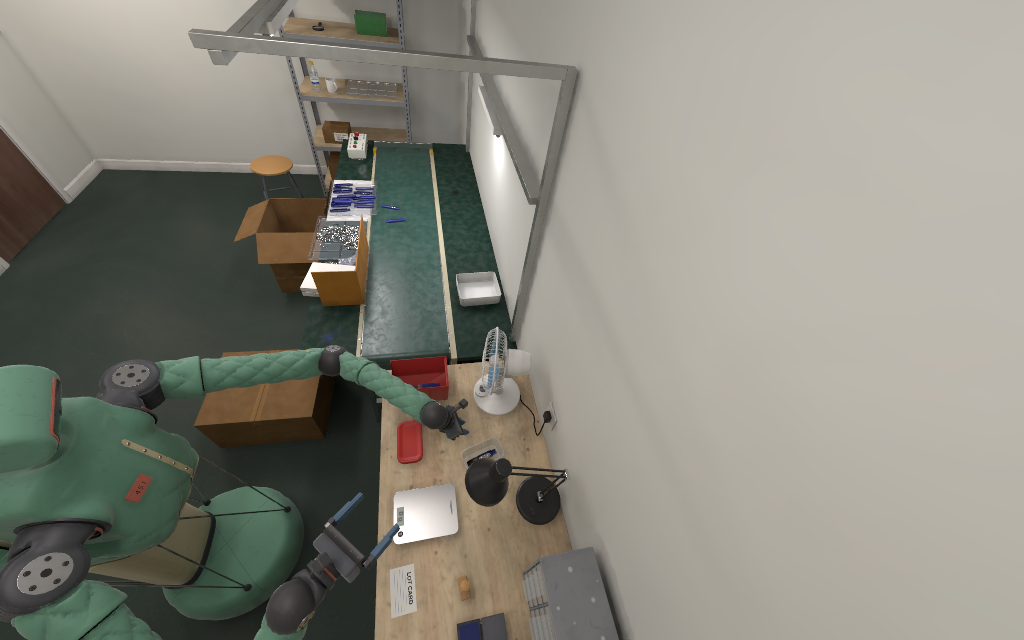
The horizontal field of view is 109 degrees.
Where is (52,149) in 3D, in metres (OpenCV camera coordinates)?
(-3.882, -1.440, 3.129)

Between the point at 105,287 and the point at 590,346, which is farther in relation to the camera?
the point at 105,287

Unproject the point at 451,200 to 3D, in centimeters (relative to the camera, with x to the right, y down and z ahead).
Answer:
(-44.6, -88.0, 272.9)

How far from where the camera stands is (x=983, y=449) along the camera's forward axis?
1.032 ft

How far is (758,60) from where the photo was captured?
0.50 metres

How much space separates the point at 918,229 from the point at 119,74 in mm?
4997

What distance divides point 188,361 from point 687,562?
57.52 inches

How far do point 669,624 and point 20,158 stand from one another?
197.43 inches

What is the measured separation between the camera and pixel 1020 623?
0.30 meters

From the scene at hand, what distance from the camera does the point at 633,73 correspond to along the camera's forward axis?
0.78 meters

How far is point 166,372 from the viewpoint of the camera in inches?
44.05

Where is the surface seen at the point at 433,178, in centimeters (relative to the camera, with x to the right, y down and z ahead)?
(-61.2, -110.4, 289.0)

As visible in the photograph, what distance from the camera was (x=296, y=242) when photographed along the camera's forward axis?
2.55 metres

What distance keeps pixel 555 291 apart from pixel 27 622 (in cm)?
147.0

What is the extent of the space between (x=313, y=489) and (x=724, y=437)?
7.176 feet

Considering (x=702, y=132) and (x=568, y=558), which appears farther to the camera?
(x=568, y=558)

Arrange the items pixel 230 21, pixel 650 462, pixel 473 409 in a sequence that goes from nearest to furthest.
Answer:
1. pixel 650 462
2. pixel 473 409
3. pixel 230 21

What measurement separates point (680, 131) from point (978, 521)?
61.4 cm

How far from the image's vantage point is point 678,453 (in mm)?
710

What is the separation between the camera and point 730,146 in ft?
1.80

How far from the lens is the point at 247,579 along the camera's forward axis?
1.60 meters

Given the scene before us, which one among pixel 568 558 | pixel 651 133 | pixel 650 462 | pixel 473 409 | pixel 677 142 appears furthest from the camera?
pixel 473 409

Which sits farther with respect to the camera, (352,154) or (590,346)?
(352,154)
